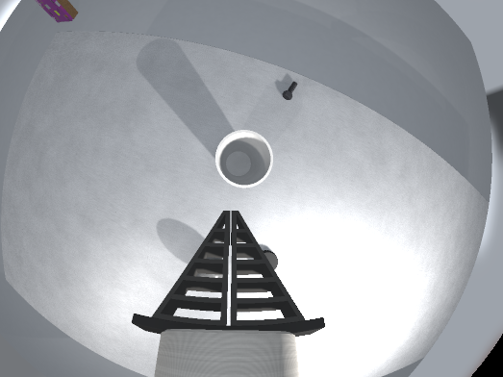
Q1. What's the along-axis gap between the gripper tips and the bolt? Tell me briefly.
A1. Still 231mm.

Q2. What's the along-axis gap between the gripper tips and the cup? Tell me briefly.
A2. Still 170mm.

Q3. What's the along-axis gap between the gripper tips and the spot at (x=54, y=197)? Tell me briefly.
A3. Still 111mm.

Q4. What's the along-axis gap between the gripper tips and the spot at (x=276, y=187)? Tell me briefly.
A4. Still 149mm.

Q5. What's the along-axis gap between the gripper tips and the spot at (x=338, y=203)? Tell me briefly.
A5. Still 133mm.

Q6. Where is the bolt left-right relative to the gripper fingers, and how far? Tell me briefly.
A6. Should be 96mm to the right.

Q7. Relative to where the hand is now, is the spot at (x=338, y=203) left or right? Tell me briefly.
A7. Right, judging by the image.

Q8. How far does the cup sit to either side of the jaws? Tell me briefly.
A8. Best guess: 18mm to the right.

